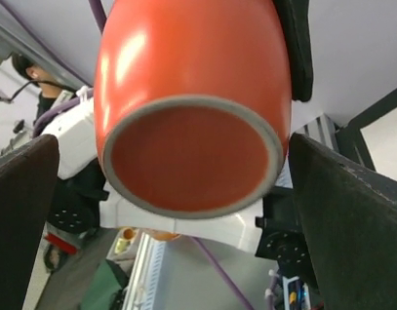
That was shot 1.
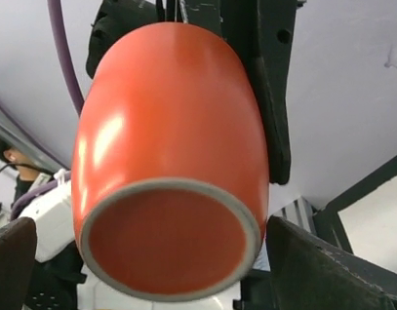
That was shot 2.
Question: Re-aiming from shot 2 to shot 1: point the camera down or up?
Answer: down

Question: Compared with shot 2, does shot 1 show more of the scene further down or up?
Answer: down

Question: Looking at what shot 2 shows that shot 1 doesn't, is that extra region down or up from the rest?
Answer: up

